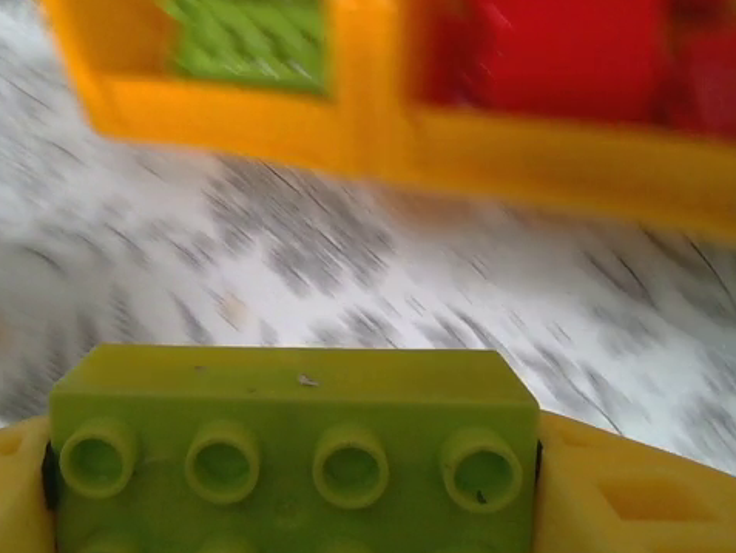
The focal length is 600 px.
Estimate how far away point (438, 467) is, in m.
0.074
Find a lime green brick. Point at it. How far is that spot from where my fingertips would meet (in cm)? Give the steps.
Where the fingertips would meet: at (286, 447), depth: about 9.3 cm
Lime green brick: at (252, 468), depth: about 7.2 cm
Forward = object depth - fingertip depth = 7.2 - 9.3 = -2.1 cm
Right of the fingertips: about -0.4 cm
Down from the fingertips: about -0.5 cm
Straight-line distance = sqrt(forward^2 + right^2 + down^2) = sqrt((-2.1)^2 + (-0.4)^2 + (-0.5)^2) = 2.2 cm
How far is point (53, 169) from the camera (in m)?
0.294
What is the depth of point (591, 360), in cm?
19.4
